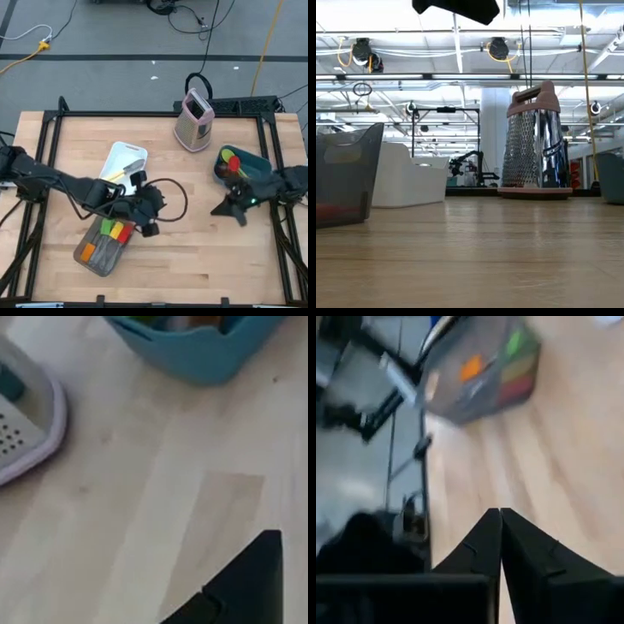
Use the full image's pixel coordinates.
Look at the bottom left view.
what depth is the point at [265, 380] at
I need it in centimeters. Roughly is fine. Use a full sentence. As far as I can tell, the point at [265, 380] is 40 centimetres from the camera.
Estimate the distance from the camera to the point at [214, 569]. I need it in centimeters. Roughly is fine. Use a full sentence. In this image, the depth of the point at [214, 569] is roughly 34 centimetres.
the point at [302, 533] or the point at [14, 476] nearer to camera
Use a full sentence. Depth-wise, of the point at [302, 533] and the point at [14, 476], the nearer is the point at [302, 533].
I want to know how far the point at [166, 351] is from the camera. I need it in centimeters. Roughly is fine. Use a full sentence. The distance between the lens and the point at [166, 351] is 40 centimetres.
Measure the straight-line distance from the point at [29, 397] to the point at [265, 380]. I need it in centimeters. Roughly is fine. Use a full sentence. The straight-line distance between the point at [29, 397] and the point at [265, 380] is 19 centimetres.
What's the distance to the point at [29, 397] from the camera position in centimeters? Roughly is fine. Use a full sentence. The point at [29, 397] appears at a camera distance of 42 centimetres.
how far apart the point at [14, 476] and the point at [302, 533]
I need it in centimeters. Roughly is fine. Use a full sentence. The point at [14, 476] and the point at [302, 533] sit about 24 centimetres from each other.
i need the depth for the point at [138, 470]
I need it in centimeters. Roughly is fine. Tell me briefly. The camera depth at the point at [138, 470] is 41 centimetres.
